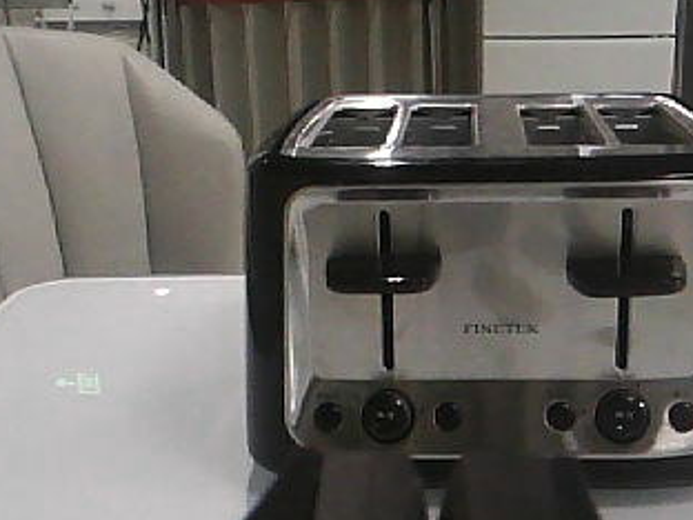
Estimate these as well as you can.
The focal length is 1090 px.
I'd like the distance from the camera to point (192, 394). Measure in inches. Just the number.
27.8
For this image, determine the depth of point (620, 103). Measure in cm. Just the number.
66.2
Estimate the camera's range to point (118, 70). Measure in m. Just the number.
1.663
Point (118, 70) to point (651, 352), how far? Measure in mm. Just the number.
1284
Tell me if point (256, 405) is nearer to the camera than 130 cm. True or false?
True.
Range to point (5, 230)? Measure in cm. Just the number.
149.6
